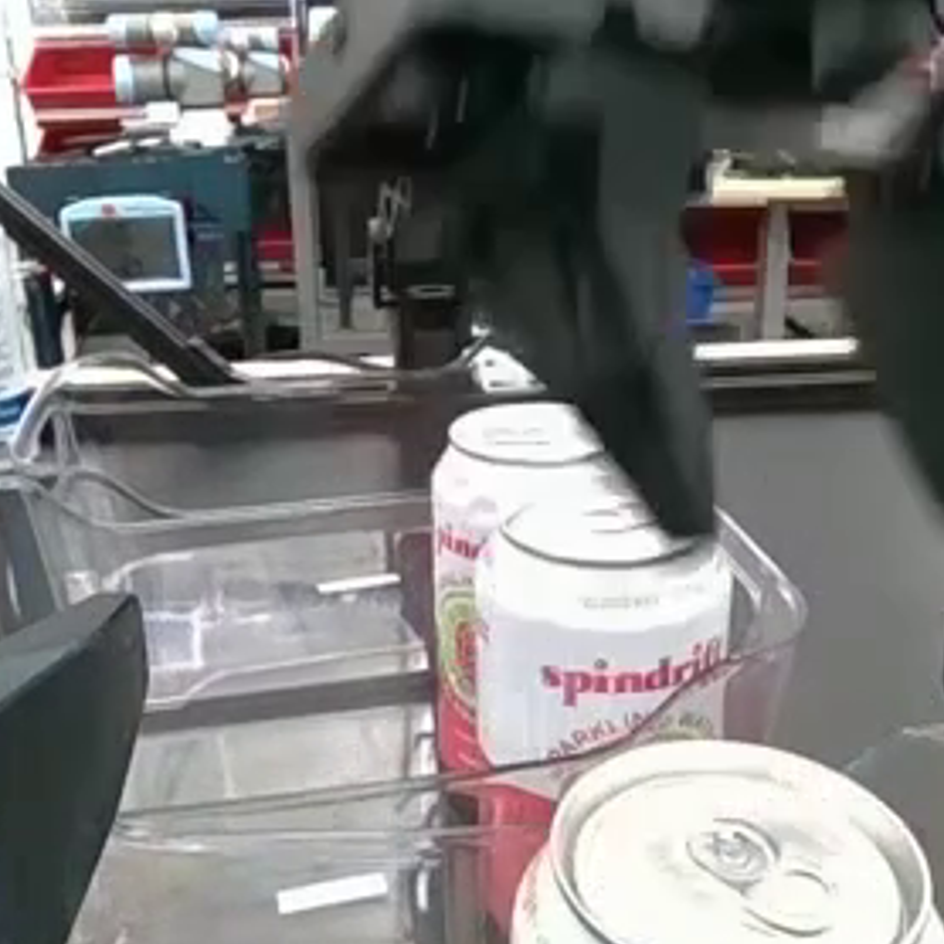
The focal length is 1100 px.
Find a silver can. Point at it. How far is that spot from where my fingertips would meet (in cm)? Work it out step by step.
Where the fingertips would meet: at (551, 629), depth ~ 10.9 cm
Silver can: at (724, 898), depth ~ 16.0 cm
Forward = object depth - fingertip depth = 16.0 - 10.9 = 5.1 cm
Right of the fingertips ~ 3.0 cm
Down from the fingertips ~ 4.8 cm
Distance = sqrt(forward**2 + right**2 + down**2) = sqrt(5.1**2 + 3.0**2 + 4.8**2) = 7.6 cm
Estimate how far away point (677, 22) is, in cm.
19.5
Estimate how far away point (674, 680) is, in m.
0.266
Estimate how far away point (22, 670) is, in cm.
8.5
